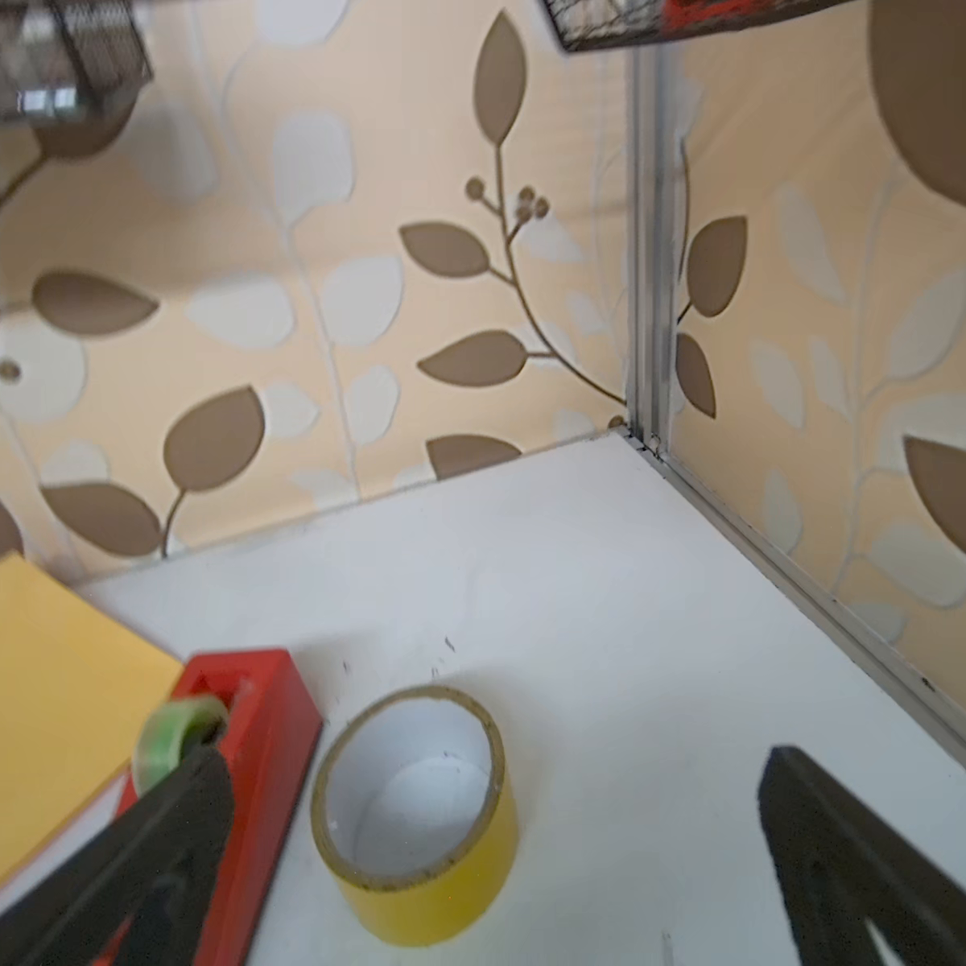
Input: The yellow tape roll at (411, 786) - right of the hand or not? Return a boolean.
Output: False
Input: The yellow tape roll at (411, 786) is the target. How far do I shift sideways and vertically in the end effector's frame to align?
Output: 4.4 cm left and 18.7 cm down
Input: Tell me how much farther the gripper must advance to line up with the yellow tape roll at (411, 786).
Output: 12.8 cm
